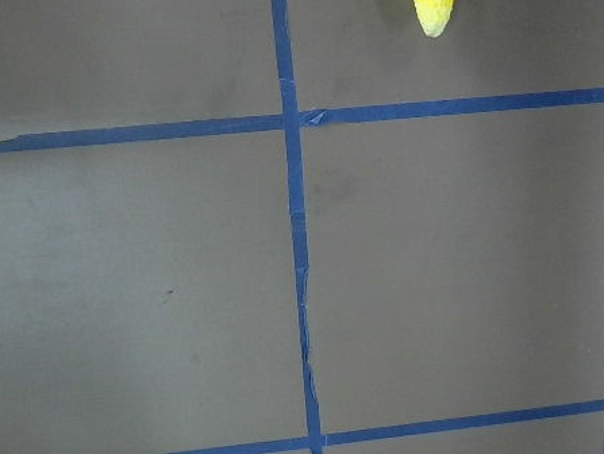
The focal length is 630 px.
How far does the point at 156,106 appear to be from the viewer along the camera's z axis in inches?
16.22

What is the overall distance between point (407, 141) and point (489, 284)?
0.123 m

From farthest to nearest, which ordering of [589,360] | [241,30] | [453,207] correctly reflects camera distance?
[589,360] → [453,207] → [241,30]

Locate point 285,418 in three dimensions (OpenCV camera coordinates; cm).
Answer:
(-1.2, 14.4, 46.4)

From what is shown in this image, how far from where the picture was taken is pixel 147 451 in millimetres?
461

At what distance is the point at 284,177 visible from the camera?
0.428 metres

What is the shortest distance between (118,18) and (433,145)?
218 millimetres

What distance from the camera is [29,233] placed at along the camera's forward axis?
1.383 feet

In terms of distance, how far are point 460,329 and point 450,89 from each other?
17.3 centimetres

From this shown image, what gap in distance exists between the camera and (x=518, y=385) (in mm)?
475

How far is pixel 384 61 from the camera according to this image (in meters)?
0.417

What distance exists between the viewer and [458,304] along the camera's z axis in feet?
1.499

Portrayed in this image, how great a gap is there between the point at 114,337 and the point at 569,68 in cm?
36.5

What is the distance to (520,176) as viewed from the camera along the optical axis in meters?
0.441

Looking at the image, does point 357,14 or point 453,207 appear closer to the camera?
point 357,14

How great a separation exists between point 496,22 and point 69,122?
11.21 inches

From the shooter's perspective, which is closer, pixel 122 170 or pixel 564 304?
pixel 122 170

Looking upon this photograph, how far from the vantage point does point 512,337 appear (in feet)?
1.529

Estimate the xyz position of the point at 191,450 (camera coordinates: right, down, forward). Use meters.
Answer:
(-0.083, 0.167, 0.463)

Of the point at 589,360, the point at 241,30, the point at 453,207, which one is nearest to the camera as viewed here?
the point at 241,30

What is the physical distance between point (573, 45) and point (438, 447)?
31.1cm

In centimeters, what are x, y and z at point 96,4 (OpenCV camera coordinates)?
(-12.6, -13.6, 39.7)

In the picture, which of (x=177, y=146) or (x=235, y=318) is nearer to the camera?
(x=177, y=146)
